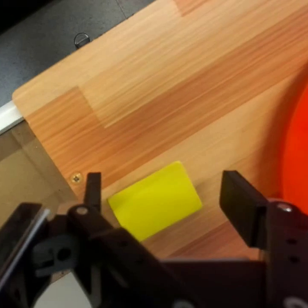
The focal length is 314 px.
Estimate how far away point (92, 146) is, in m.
0.185
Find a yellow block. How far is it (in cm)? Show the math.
Location: (155, 201)
Edge pixels: (118, 222), (192, 183)
Apparent size = sqrt((192 - 118)^2 + (222 - 183)^2) = 84 px
True size ≈ 5.0 cm
Depth = focal length * true size / apparent size = 314 * 5.0 / 84 = 18.7 cm
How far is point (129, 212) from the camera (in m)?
0.190
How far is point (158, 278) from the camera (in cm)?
7.7
